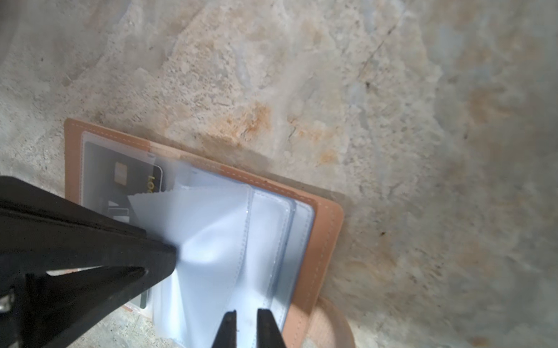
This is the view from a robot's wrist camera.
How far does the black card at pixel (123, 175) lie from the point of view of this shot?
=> 5.1 in.
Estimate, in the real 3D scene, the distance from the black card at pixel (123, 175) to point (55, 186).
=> 3.1 in.
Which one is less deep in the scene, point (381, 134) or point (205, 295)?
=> Point (381, 134).
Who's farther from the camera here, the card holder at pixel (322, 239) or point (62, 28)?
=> Point (62, 28).
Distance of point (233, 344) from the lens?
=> 2.7 in.
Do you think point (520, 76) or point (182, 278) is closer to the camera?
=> Point (520, 76).
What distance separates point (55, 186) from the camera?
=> 6.1 in.
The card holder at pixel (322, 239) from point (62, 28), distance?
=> 7.6 in.
